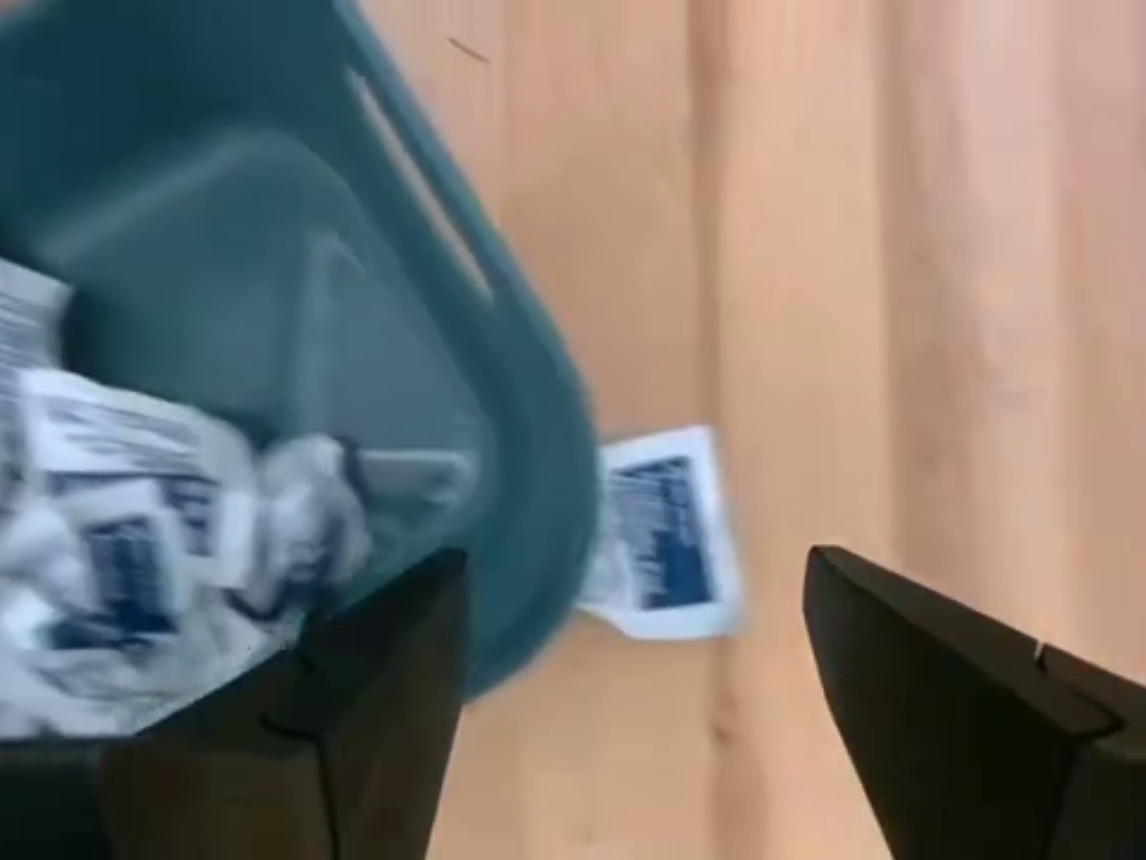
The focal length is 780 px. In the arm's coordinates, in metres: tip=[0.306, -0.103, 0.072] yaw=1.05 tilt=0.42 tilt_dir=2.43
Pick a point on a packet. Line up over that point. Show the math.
Packet: pixel (664, 581)
Going straight down, the gripper lands at: (584, 540)
Error right in the picture ≈ 0.019 m
Error up in the picture ≈ -0.010 m
Picture right, in the arm's axes = (cos(yaw), sin(yaw)) = (cos(1.05), sin(1.05)) = (0.498, 0.867)
Picture up, in the arm's axes = (-sin(yaw), cos(yaw)) = (-0.867, 0.498)
Move = error right × picture right + error up × picture up = 0.019 × (0.498, 0.867) + (-0.010) × (-0.867, 0.498) = (0.018, 0.011) m
Goal = tip + move = (0.306, -0.103) + (0.018, 0.011) = (0.324, -0.092) m
Length of the move = √(0.018² + 0.011²) = 0.021 m
Lined up already (within 0.02 m)? 0.021 ≥ 0.02, so no
